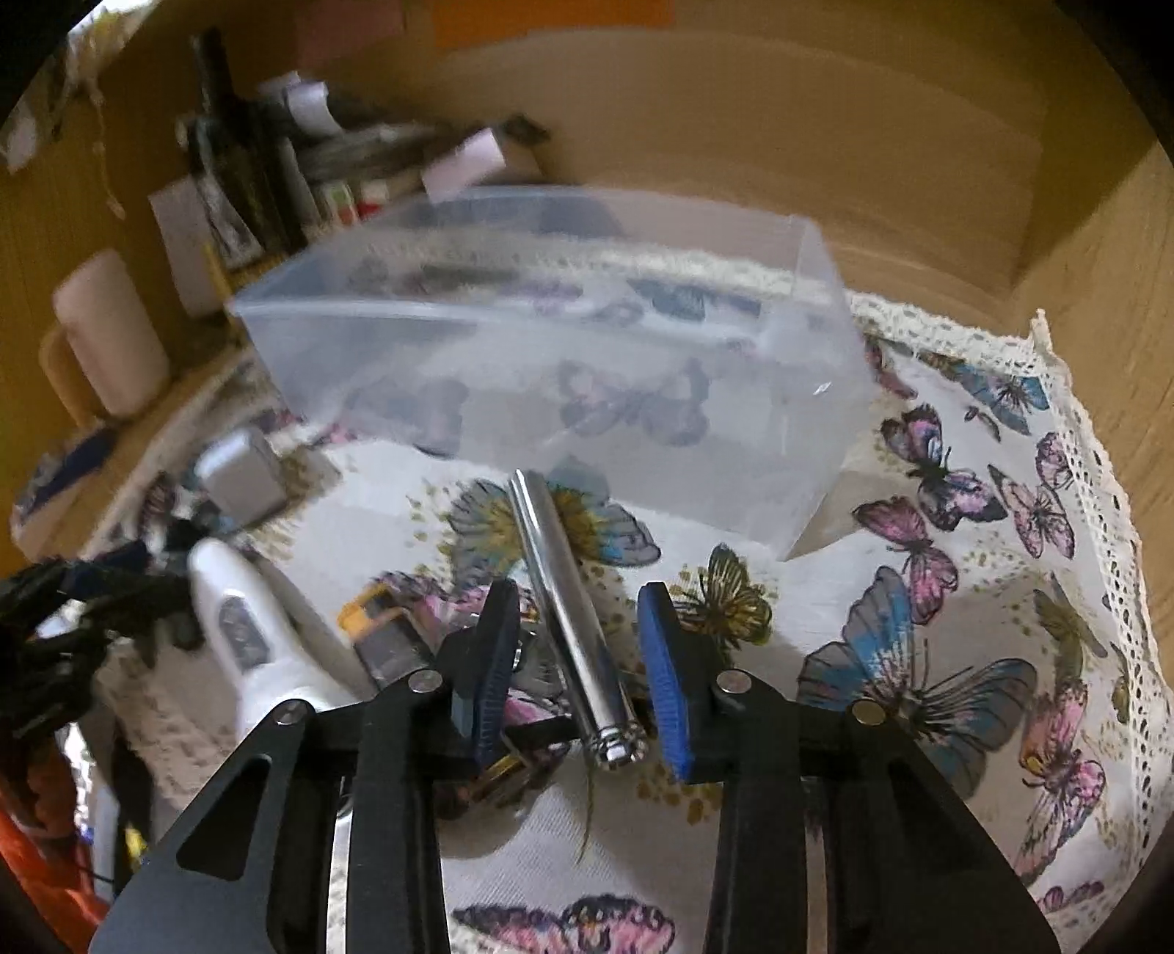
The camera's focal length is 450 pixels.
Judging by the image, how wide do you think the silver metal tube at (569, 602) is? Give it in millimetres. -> The span of the silver metal tube at (569, 602) from edge to edge is 15 mm.
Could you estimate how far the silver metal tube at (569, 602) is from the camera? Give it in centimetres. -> From the lens, the silver metal tube at (569, 602) is about 12.7 cm away.
